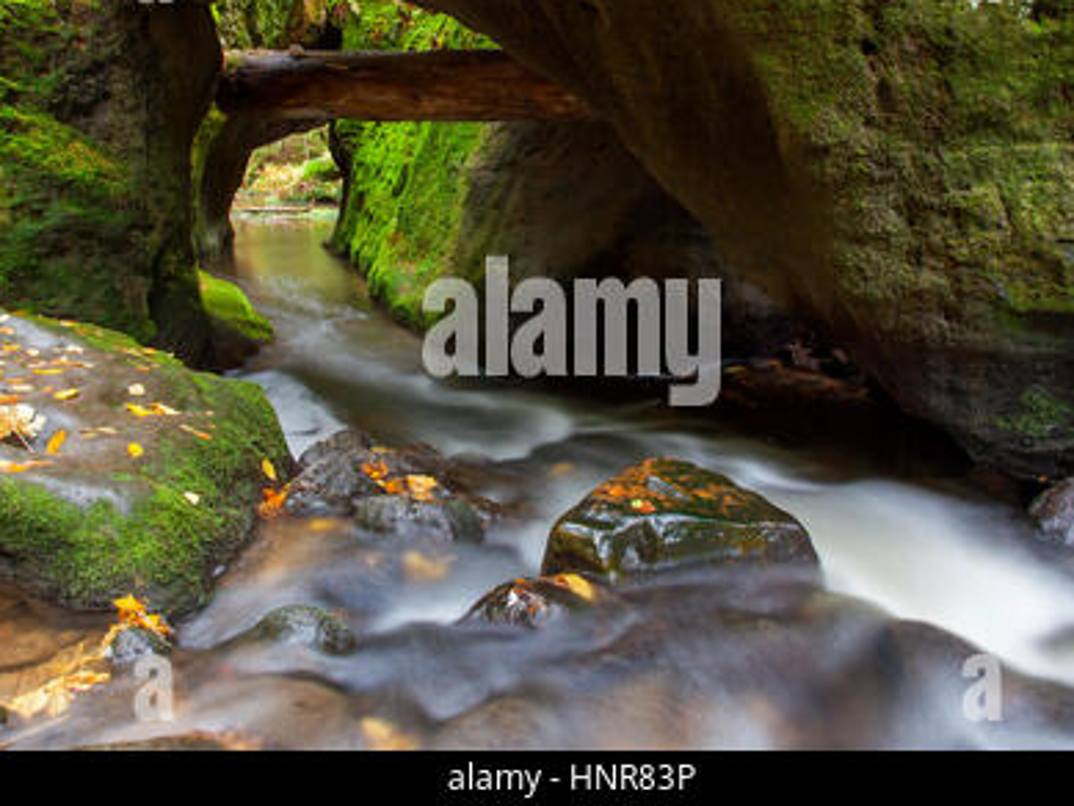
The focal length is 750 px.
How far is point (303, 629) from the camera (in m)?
2.588
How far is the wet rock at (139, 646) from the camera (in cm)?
235.0
